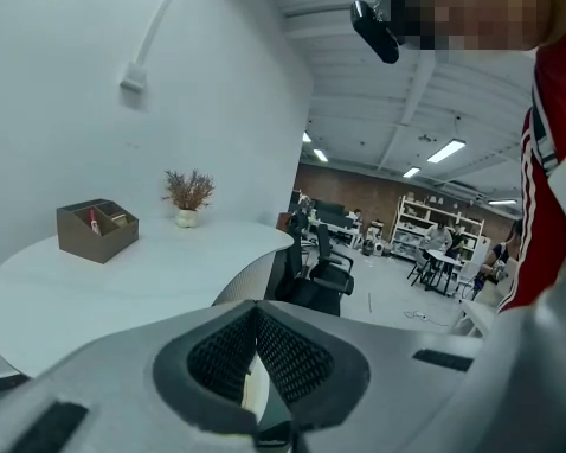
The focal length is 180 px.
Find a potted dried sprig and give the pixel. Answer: 187,195
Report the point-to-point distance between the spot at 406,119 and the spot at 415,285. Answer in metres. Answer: 3.32 metres
